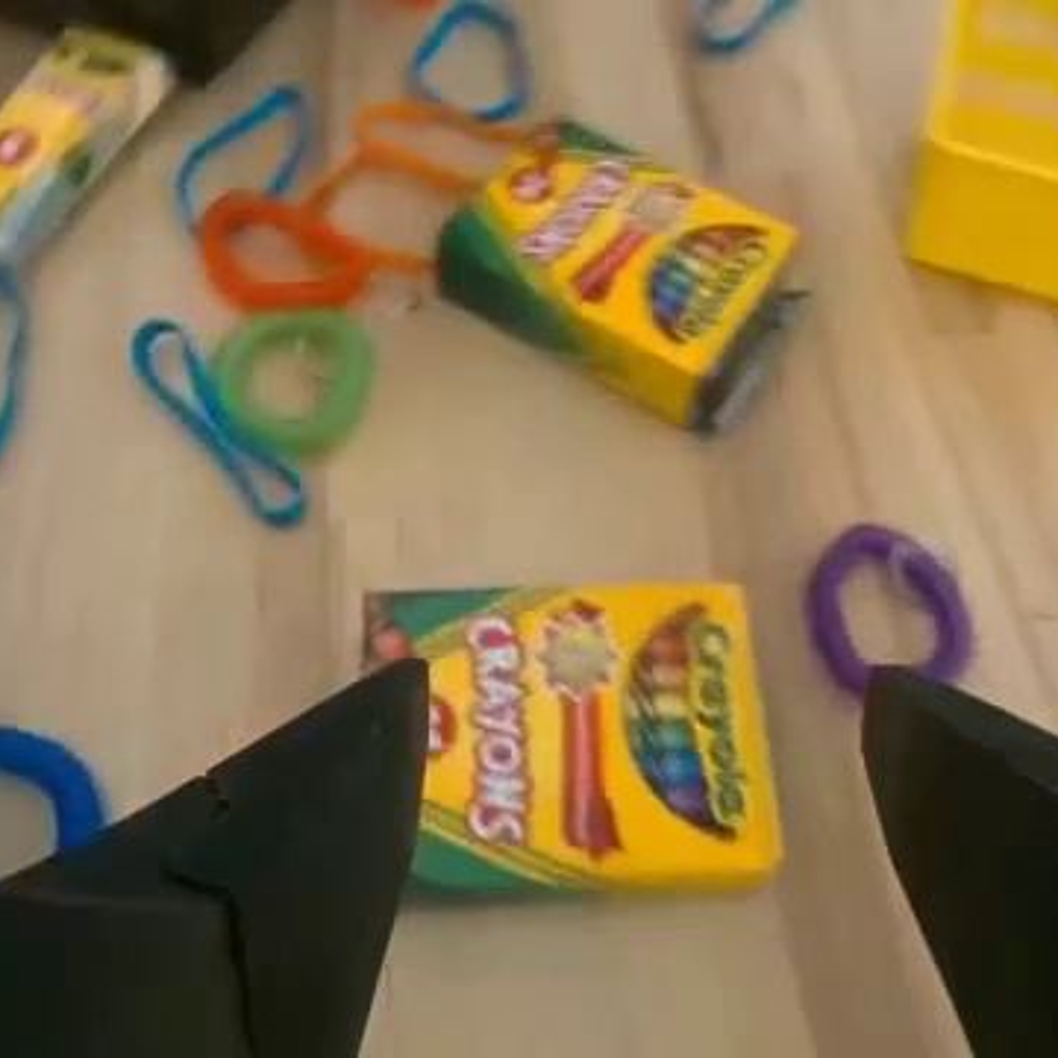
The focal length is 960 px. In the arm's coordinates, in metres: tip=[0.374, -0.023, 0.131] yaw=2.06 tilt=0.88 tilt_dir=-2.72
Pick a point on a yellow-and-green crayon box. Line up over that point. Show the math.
Yellow-and-green crayon box: pixel (583, 733)
Where the gripper would land: (581, 878)
Offset right in the image ~ 0.001 m
Offset up in the image ~ 0.034 m
Image right, in the arm's axes = (cos(yaw), sin(yaw)) = (cos(2.06), sin(2.06)) = (-0.470, 0.883)
Image up, in the arm's axes = (-sin(yaw), cos(yaw)) = (-0.883, -0.470)
Move = offset right * image right + offset up * image up = 0.001 * (-0.470, 0.883) + 0.034 * (-0.883, -0.470) = (-0.030, -0.015) m
New position = tip + move = (0.374, -0.023) + (-0.030, -0.015) = (0.344, -0.038) m
Distance to move = sqrt((-0.030)**2 + (-0.015)**2) = 0.034 m
Lined up before moving (within 0.02 m)? 0.034 >= 0.02, so no
